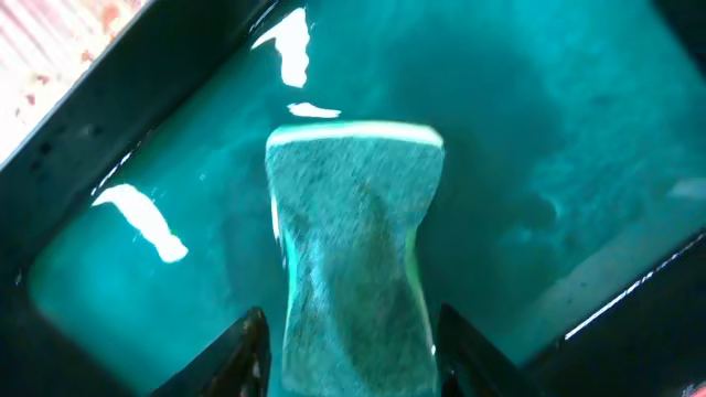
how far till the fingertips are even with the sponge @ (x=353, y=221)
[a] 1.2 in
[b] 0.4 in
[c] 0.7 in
a

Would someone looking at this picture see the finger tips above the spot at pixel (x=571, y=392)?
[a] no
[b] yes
b

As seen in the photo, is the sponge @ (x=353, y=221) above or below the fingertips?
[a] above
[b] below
a

